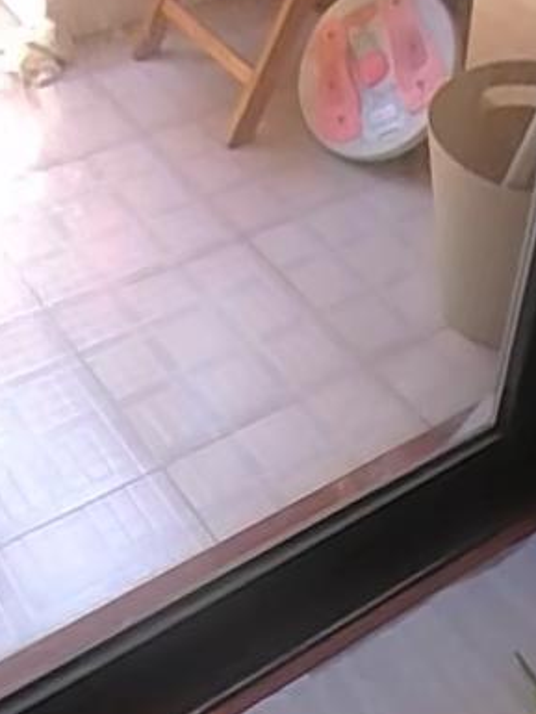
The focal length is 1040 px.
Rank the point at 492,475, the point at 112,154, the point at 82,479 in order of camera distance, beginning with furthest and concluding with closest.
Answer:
the point at 112,154, the point at 82,479, the point at 492,475

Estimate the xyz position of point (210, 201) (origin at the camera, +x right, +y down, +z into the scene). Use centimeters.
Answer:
(-8.3, -23.1, 155.9)

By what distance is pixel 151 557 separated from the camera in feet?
3.689

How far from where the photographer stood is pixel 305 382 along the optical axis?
1283 mm

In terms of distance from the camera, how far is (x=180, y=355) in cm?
132.7

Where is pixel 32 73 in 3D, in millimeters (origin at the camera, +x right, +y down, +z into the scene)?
(-401, -488, 1832)

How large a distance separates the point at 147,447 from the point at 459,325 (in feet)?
1.417

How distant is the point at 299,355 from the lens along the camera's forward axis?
1.319 metres

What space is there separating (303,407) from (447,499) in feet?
0.910

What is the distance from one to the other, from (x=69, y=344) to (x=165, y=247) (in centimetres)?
21.9

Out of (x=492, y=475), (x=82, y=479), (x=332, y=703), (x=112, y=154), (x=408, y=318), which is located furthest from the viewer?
(x=112, y=154)

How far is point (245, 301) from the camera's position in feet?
4.624

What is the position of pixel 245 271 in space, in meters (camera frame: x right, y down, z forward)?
(-0.029, -0.119, 1.458)

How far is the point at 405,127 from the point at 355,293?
1.025 feet

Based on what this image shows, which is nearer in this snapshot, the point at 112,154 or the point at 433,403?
the point at 433,403

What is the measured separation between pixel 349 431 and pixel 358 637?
0.292 m

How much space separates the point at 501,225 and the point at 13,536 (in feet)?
2.208

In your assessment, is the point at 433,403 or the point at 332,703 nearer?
the point at 332,703

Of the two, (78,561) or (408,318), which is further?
(408,318)

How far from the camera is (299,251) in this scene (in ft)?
4.862

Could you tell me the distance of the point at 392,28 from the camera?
164.6 centimetres

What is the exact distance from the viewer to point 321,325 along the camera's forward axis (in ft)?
4.418

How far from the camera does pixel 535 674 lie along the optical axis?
947mm
